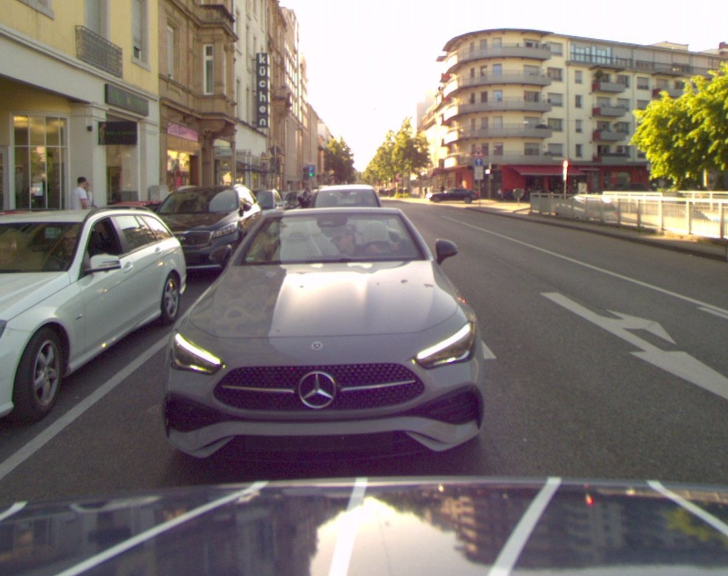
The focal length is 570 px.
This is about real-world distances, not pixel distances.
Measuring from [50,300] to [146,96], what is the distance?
47.7 feet

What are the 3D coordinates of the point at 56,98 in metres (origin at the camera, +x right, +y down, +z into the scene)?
(-6.90, -4.23, 12.21)

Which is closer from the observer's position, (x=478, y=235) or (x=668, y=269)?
(x=668, y=269)

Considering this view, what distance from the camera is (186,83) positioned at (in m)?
21.1

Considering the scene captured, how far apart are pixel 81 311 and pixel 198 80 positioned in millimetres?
20370

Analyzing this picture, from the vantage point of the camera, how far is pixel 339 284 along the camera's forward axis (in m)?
4.13

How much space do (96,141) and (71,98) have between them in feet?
5.43

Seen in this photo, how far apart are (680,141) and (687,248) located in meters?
20.0

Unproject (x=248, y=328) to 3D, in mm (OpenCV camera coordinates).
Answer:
(-675, 216, 3399)

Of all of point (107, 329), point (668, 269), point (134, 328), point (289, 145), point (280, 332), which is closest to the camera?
point (280, 332)

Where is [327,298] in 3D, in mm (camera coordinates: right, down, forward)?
(-242, 53, 3791)

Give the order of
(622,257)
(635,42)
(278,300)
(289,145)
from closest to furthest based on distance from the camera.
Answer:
1. (278,300)
2. (622,257)
3. (289,145)
4. (635,42)

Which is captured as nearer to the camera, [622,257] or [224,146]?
[622,257]

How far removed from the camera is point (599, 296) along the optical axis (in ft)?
28.2

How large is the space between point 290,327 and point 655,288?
25.4 feet

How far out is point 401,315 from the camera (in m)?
3.54

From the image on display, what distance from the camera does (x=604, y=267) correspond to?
11.6m

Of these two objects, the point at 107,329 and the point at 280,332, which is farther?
the point at 107,329

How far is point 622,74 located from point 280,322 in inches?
2893

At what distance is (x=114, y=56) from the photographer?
1471cm

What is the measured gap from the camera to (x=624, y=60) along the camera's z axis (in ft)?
211

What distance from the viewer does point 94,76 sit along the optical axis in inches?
533

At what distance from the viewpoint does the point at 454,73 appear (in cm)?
6787
